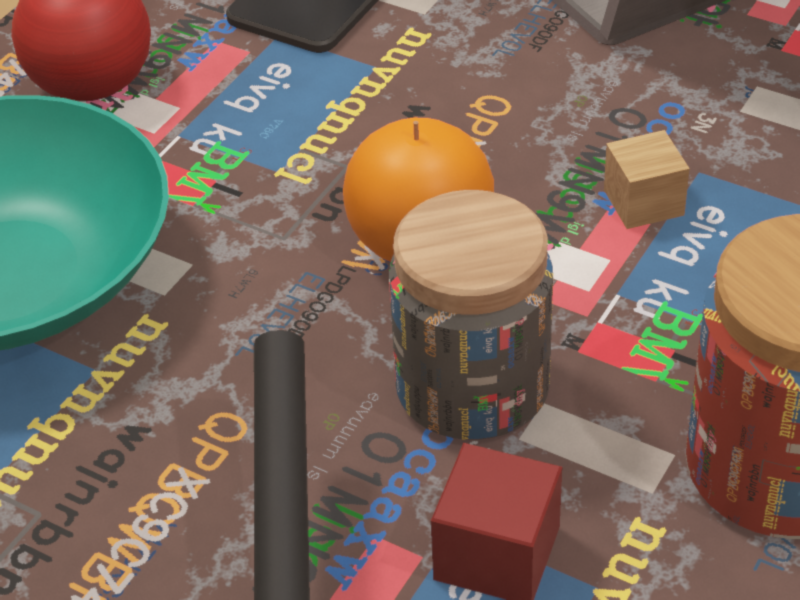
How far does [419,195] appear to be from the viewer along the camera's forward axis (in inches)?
31.88

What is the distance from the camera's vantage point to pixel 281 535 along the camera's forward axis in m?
0.673

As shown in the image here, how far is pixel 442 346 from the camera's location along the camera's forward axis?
2.396 ft

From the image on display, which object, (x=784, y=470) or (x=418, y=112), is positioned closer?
(x=784, y=470)

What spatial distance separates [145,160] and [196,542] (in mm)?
218

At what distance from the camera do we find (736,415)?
0.689m

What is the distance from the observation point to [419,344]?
0.738 m

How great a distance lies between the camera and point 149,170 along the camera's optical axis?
86.2 centimetres

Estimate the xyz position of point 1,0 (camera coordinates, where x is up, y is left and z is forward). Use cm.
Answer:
(37.9, 50.5, 215.7)

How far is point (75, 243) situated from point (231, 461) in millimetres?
169

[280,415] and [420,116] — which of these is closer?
[280,415]

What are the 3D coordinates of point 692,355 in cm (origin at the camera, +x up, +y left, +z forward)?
(-2.6, -13.9, 80.9)

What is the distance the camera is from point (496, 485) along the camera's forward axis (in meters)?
0.704

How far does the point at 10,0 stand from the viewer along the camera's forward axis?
215.6cm

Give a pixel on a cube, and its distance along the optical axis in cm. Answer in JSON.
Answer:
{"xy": [496, 523], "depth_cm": 69.0}

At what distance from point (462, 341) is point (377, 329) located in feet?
0.366

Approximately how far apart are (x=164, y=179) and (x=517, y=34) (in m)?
0.255

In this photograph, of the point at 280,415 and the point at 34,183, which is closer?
the point at 280,415
